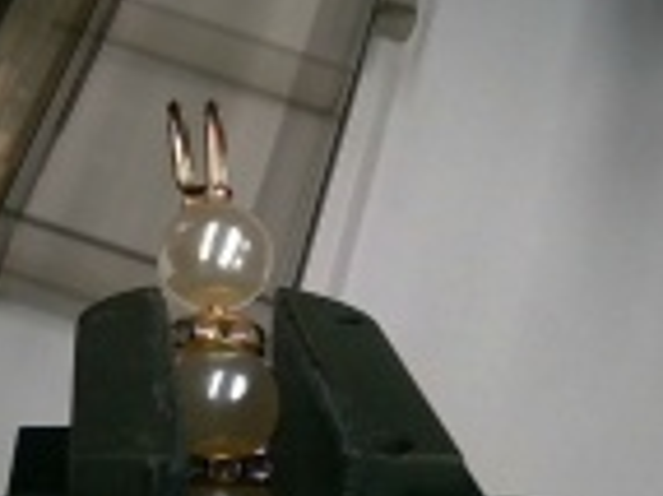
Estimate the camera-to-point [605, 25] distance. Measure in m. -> 0.304
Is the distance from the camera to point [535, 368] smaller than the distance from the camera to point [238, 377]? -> No.
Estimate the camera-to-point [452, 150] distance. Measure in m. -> 0.271
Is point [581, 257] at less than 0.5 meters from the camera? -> Yes.
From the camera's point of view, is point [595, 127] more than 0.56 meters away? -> No.
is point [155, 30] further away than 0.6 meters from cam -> No.
